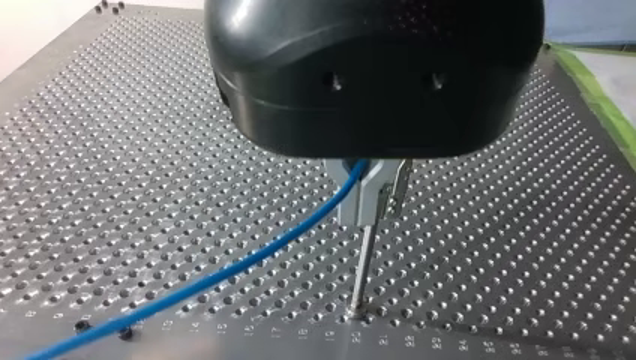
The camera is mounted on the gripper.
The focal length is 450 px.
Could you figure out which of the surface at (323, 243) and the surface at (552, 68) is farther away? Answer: the surface at (552, 68)
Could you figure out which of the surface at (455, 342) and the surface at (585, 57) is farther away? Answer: the surface at (585, 57)
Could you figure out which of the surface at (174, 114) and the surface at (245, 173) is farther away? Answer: the surface at (174, 114)
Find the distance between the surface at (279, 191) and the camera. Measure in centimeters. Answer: 46.2 cm
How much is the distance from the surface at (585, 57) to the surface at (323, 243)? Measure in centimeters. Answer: 66.9 cm
